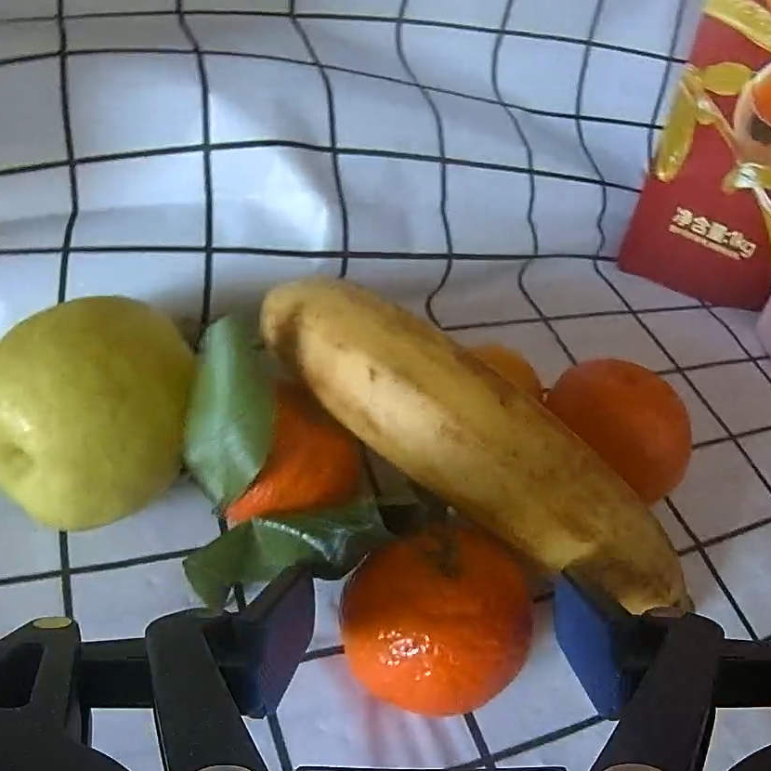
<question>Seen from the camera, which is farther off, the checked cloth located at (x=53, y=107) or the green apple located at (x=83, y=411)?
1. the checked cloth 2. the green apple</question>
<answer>1</answer>
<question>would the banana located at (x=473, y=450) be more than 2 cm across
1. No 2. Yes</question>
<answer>2</answer>
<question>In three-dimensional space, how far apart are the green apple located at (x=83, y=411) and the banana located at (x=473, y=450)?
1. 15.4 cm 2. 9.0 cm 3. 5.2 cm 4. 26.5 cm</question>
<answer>2</answer>
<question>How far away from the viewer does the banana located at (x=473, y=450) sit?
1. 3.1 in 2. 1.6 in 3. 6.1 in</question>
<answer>3</answer>
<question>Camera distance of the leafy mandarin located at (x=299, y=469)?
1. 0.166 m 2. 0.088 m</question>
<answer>1</answer>
